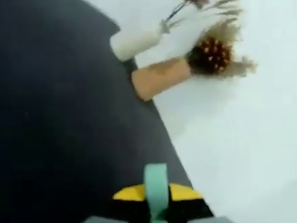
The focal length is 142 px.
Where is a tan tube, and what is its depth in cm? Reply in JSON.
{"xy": [162, 78], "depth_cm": 32.9}
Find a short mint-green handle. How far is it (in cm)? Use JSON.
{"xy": [156, 190], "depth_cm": 8.4}
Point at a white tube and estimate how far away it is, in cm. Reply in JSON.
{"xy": [136, 40], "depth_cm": 28.3}
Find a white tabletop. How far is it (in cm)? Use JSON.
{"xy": [273, 122], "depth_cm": 48.3}
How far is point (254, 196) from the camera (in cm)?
63.5
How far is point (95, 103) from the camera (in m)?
0.165
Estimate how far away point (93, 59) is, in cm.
19.0
